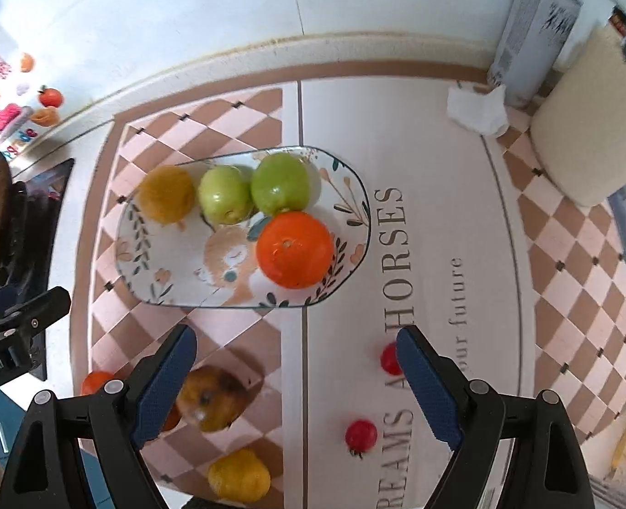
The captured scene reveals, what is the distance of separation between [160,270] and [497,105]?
43.8cm

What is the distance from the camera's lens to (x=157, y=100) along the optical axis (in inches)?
13.90

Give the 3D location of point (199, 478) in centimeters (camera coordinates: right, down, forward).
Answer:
(-12.2, 25.3, 22.2)

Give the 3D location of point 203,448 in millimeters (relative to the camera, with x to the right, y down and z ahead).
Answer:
(-113, 209, 232)

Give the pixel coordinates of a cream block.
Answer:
(593, 123)

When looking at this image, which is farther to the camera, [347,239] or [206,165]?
[206,165]

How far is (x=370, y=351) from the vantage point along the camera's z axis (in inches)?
9.59

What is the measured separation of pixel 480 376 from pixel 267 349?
21.4 cm

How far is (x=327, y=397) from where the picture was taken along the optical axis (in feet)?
0.778

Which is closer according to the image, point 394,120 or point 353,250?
point 353,250

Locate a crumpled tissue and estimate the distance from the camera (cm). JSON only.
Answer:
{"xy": [478, 108], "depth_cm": 27.8}

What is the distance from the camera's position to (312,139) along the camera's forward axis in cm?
30.2

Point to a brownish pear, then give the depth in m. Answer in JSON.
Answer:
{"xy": [212, 398], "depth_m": 0.191}

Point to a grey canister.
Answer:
[535,28]

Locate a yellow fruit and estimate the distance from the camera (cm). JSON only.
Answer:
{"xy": [240, 475], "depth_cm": 18.1}

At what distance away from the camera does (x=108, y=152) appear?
1.133 ft

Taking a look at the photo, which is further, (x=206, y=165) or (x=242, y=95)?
(x=242, y=95)

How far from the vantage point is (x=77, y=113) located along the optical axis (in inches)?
13.14

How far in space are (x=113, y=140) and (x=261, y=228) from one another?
12.97 inches

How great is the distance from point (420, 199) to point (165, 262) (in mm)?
279

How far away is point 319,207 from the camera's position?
0.272 metres

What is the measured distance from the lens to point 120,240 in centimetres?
26.9
